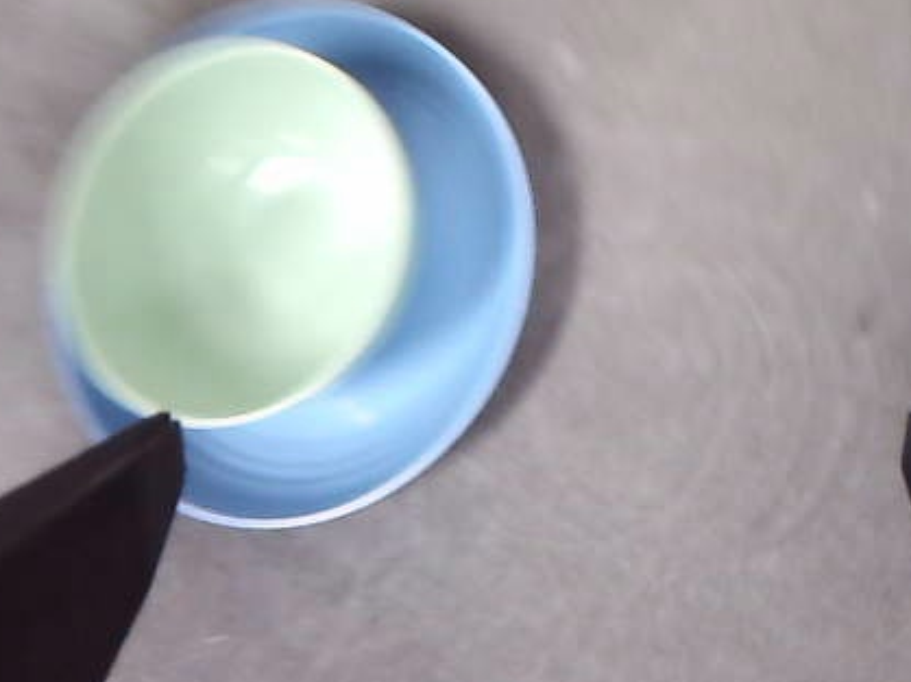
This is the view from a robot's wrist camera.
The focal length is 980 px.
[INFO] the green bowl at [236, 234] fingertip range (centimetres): 29.9
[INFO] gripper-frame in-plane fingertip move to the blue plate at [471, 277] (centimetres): left: 2.7 / down: 8.7
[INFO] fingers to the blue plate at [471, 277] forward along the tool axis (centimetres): 23.1
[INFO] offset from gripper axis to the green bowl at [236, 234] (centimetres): left: 12.3 / down: 8.1
